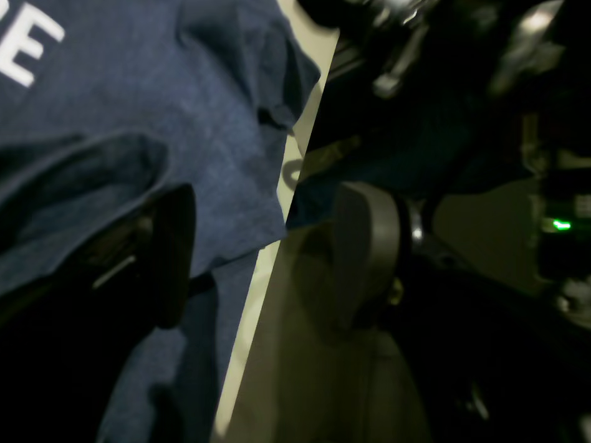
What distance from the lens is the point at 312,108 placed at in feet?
1.11

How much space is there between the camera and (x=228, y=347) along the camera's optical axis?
0.20 metres

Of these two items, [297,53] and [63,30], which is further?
[297,53]

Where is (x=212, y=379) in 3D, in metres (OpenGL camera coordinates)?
(-0.049, -0.093, -0.194)

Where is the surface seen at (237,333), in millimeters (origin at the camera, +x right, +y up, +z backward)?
(-38, -73, -220)

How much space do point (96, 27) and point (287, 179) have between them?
16.6cm

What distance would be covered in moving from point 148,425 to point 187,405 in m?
0.02

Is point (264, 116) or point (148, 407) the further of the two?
point (264, 116)

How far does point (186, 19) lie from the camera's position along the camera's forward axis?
198 millimetres

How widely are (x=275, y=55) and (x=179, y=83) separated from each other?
0.12 m

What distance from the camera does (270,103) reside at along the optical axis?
27.7 cm

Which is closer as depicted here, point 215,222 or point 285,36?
point 215,222

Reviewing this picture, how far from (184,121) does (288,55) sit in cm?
14.7

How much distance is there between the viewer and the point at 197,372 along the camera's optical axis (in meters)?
0.19

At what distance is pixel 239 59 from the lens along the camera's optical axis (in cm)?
20.8

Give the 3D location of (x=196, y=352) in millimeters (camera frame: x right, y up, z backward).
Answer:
(-56, -75, -189)

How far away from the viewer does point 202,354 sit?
0.629ft

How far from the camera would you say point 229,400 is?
20.5 centimetres

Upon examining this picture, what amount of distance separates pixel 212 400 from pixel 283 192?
162 mm

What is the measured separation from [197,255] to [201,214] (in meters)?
0.02

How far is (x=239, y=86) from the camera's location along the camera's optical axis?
0.21m
